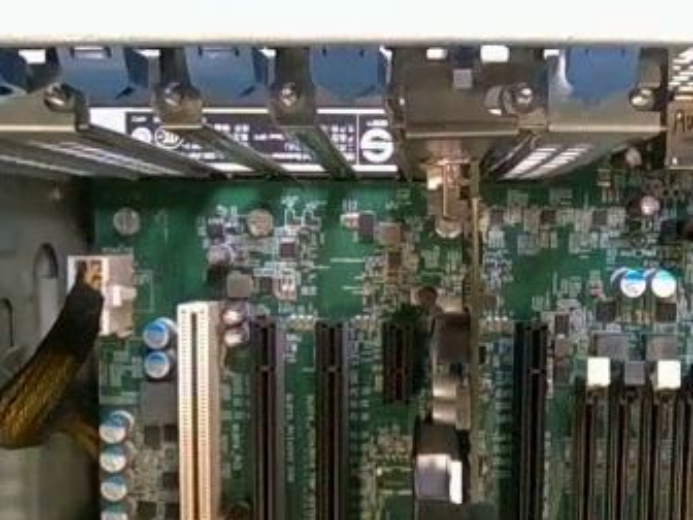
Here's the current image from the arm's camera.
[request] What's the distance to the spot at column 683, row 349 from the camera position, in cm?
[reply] 24.7cm
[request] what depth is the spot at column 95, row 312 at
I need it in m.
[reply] 0.209m
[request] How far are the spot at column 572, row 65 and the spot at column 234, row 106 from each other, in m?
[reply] 0.058m
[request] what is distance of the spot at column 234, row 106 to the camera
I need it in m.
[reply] 0.146m
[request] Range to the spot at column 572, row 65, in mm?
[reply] 129mm
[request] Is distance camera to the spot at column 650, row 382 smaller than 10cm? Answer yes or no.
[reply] no
